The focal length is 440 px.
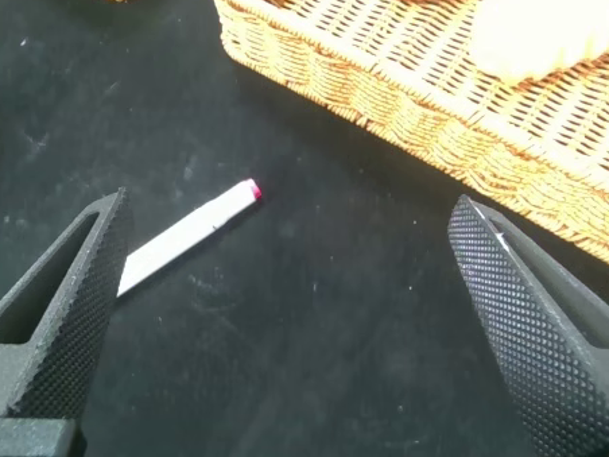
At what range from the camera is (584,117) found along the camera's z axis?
288 millimetres

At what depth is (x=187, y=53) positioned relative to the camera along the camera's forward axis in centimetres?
32.3

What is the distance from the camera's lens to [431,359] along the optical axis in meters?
0.258

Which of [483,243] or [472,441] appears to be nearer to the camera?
[483,243]

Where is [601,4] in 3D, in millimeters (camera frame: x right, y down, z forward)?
(166, -126, 264)

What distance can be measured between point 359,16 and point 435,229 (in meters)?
0.162

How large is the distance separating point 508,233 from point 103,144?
284 millimetres

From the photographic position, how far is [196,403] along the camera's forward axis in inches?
10.06

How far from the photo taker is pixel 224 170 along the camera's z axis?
29.6 cm

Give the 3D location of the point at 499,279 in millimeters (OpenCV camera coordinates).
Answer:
(45, 12, 108)

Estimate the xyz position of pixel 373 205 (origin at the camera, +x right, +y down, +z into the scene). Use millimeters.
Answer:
(43, -15, 285)

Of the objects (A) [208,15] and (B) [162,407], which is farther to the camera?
(A) [208,15]

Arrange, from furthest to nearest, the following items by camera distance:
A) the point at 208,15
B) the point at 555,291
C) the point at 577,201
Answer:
the point at 208,15, the point at 577,201, the point at 555,291

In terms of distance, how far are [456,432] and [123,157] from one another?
27.3cm

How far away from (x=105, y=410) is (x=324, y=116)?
0.236 m

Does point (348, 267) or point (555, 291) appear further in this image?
point (348, 267)

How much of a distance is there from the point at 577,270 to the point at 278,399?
0.616 feet

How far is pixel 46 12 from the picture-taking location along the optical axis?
34.4cm

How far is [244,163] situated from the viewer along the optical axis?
11.69 inches

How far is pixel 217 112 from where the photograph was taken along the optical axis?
1.012 feet

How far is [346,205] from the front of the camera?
0.286m

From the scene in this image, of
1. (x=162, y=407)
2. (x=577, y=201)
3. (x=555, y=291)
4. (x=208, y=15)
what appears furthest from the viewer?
(x=208, y=15)

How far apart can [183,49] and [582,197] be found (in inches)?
10.83
